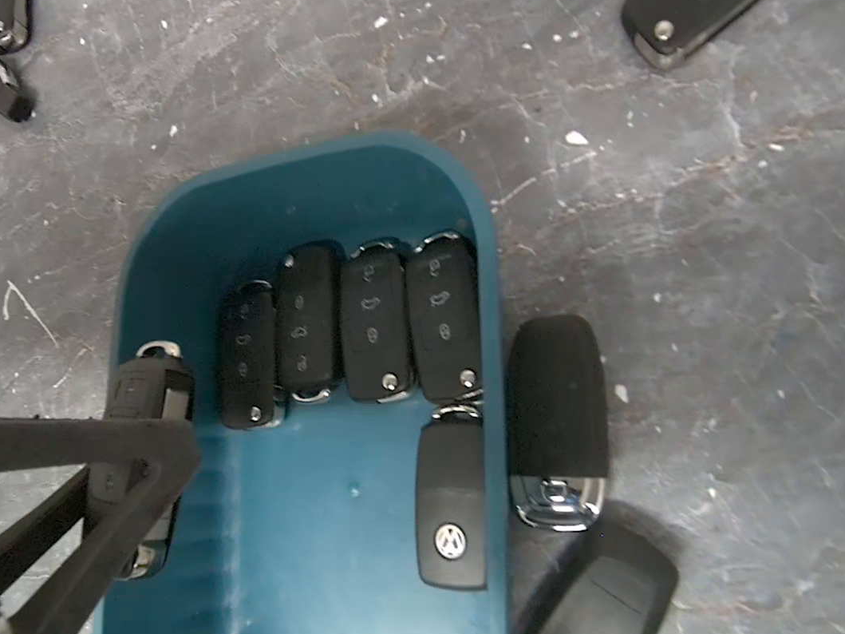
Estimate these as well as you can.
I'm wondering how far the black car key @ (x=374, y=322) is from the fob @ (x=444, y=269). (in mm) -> 37 millimeters
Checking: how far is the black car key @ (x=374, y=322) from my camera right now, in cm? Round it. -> 24 centimeters
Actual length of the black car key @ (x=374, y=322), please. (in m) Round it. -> 0.07 meters
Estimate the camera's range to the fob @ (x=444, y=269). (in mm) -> 228 millimeters
